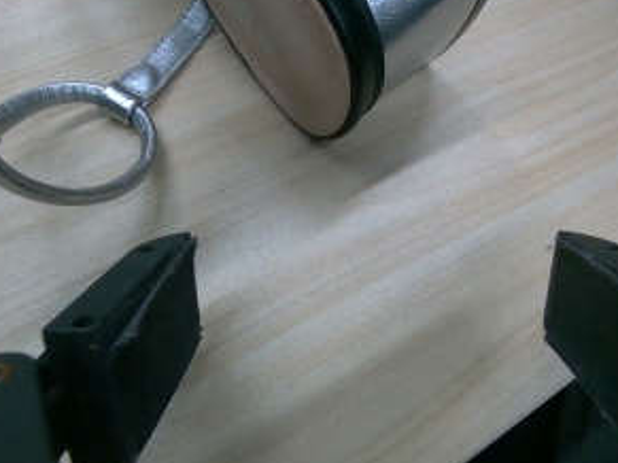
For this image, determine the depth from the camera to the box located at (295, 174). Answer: No box in view, so I can't say.
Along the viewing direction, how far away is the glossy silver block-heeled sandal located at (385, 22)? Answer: Approximately 0.096 m.
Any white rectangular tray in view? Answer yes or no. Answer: No.
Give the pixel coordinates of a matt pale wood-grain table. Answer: (481, 245)
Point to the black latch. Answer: The camera can't see the black latch from here.
